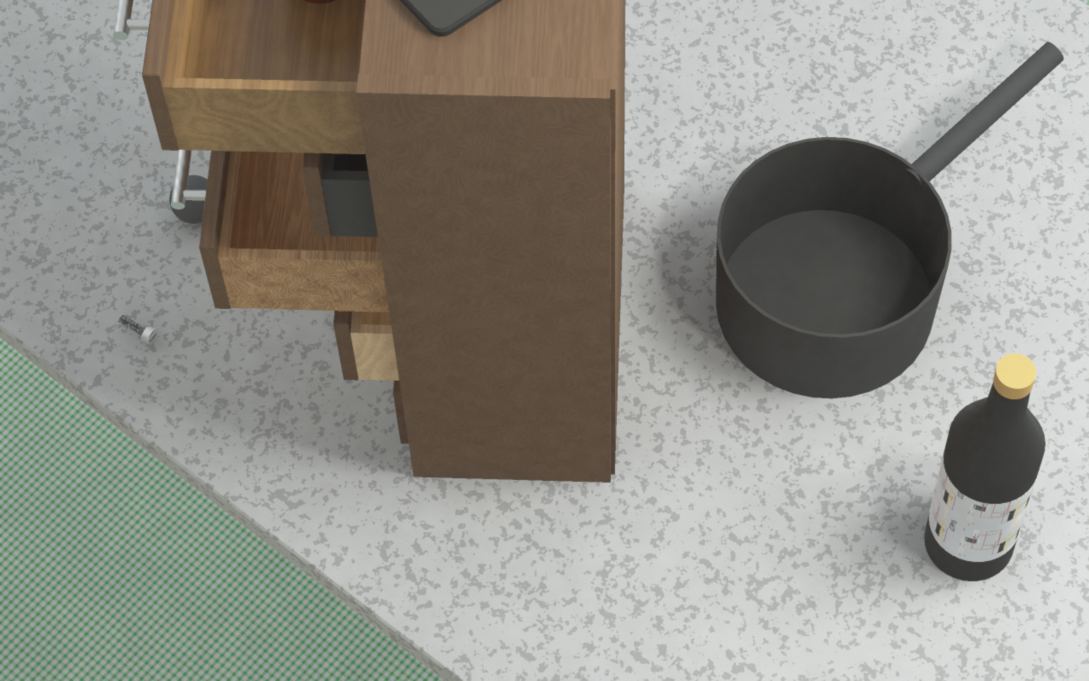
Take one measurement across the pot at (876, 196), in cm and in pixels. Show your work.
Real span ≈ 16.9 cm
Edge pixels: (776, 148), (951, 233)
Span in the image = √((951 − 776)² + (233 − 148)²) = 195 px
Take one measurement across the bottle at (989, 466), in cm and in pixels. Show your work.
Real span ≈ 7.4 cm
Edge pixels: (943, 455), (1035, 478)
Span in the image = √((1035 − 943)² + (478 − 455)²) = 95 px
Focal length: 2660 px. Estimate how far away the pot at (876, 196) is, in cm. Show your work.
Distance from the camera = focal length × real span / span in the image = 2660 × 16.9 / 195 = 230.5 cm
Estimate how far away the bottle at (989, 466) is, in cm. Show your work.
Distance from the camera = focal length × real span / span in the image = 2660 × 7.4 / 95 = 207.2 cm
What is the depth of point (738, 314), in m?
2.280
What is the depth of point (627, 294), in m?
2.379
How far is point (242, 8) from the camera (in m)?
1.959
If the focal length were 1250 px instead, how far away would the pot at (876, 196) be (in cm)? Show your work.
Distance from the camera = focal length × real span / span in the image = 1250 × 16.9 / 195 = 108.3 cm
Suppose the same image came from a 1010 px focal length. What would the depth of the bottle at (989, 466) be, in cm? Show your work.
Distance from the camera = focal length × real span / span in the image = 1010 × 7.4 / 95 = 78.7 cm
